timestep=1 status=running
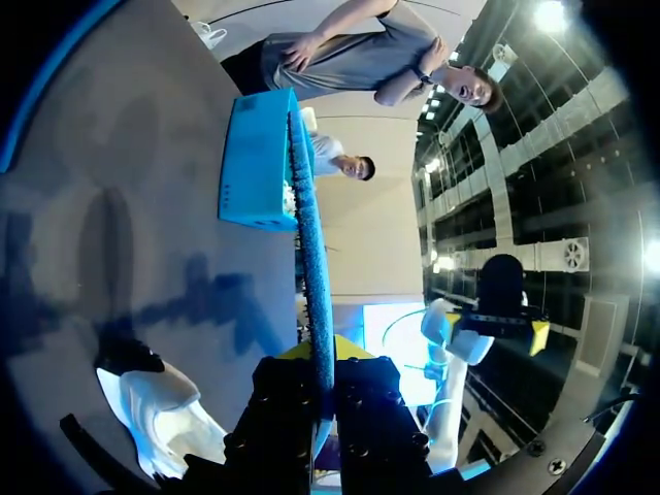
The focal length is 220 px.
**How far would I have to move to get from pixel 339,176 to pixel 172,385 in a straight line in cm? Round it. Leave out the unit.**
276

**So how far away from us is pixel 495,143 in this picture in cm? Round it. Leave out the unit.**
320

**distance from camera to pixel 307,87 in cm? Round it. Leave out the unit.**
67

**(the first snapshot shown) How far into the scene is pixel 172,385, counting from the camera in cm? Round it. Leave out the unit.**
13

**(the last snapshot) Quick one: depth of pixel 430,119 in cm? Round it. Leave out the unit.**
478

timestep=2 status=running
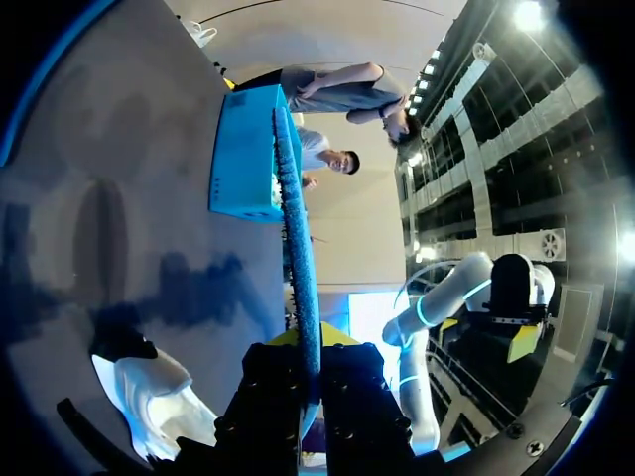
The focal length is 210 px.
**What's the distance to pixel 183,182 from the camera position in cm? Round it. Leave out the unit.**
30

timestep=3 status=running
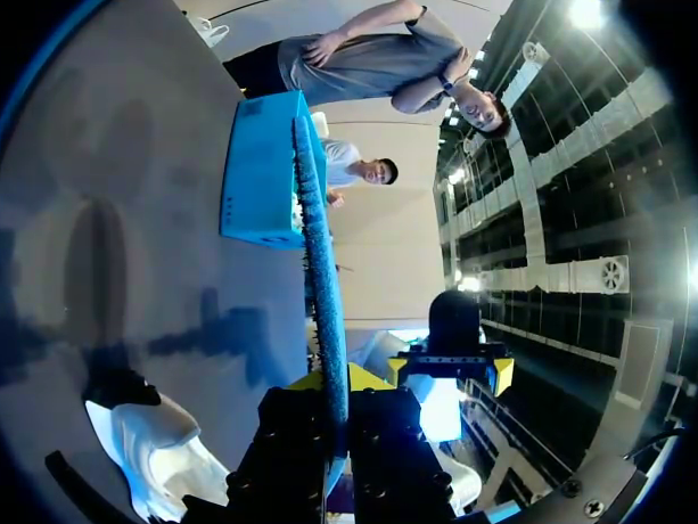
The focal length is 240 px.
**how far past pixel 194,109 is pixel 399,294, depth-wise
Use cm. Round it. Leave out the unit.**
214

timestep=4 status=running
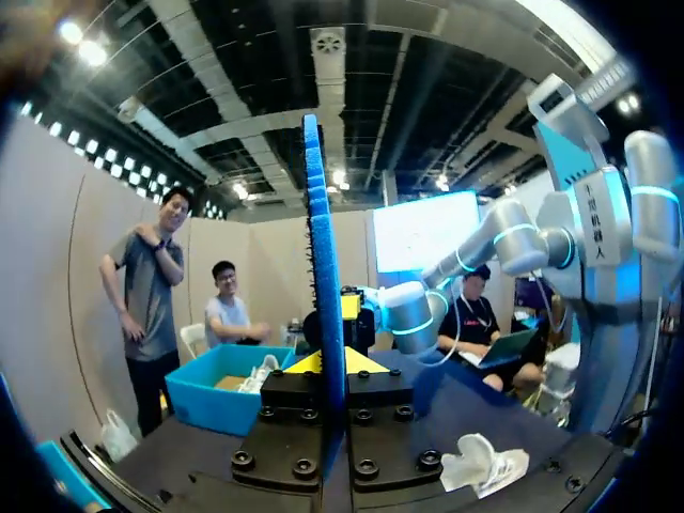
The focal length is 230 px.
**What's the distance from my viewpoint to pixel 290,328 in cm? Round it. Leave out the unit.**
182

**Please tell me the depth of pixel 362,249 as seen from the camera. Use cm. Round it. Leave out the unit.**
249

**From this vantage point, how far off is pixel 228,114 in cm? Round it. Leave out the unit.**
341

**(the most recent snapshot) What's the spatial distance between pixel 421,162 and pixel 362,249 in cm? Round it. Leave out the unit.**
444

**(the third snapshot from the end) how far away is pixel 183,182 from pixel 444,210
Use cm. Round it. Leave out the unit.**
602

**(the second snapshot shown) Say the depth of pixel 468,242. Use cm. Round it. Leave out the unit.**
390

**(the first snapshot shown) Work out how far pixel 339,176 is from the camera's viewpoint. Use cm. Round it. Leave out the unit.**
266

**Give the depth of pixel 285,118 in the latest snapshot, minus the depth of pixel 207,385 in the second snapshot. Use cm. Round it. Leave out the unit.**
347

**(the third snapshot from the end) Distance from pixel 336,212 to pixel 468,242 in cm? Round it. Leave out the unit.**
356

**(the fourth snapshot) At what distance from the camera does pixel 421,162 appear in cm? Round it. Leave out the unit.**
551

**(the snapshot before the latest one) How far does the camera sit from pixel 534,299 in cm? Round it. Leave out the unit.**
359

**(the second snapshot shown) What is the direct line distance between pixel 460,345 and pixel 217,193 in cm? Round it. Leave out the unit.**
579

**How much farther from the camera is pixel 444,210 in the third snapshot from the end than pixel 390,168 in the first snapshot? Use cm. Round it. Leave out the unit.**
236

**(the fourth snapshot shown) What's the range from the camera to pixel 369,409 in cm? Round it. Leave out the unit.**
6

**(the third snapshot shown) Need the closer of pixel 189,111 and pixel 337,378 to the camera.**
pixel 337,378

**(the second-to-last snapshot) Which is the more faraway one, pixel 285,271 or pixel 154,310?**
pixel 285,271

